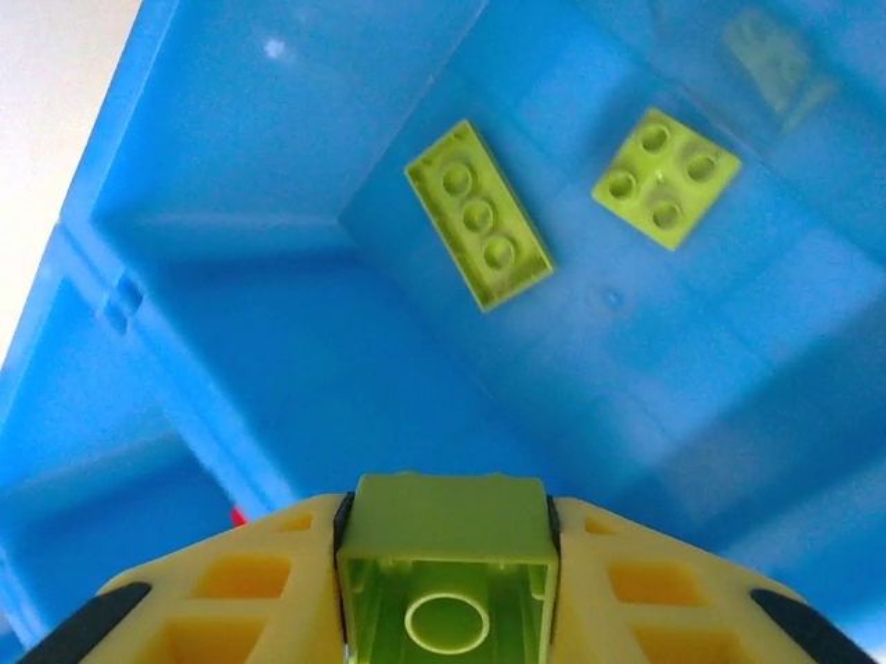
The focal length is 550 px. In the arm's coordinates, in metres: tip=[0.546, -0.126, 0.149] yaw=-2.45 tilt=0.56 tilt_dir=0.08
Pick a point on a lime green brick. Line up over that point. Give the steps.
Lime green brick: pixel (446, 595)
Going straight down, the gripper lands at: (448, 526)
Offset right in the image ~ 0.006 m
Offset up in the image ~ -0.004 m
Image right, in the arm's axes = (cos(yaw), sin(yaw)) = (cos(-2.45), sin(-2.45)) = (-0.770, -0.638)
Image up, in the arm's axes = (-sin(yaw), cos(yaw)) = (0.638, -0.770)
Move = offset right * image right + offset up * image up = 0.006 * (-0.770, -0.638) + (-0.004) * (0.638, -0.770) = (-0.007, -0.001) m
Target = tip + move = (0.546, -0.126) + (-0.007, -0.001) = (0.539, -0.127) m
Distance to move = sqrt((-0.007)**2 + (-0.001)**2) = 0.007 m
Already lined up (within 0.02 m)? 0.007 < 0.02, so yes
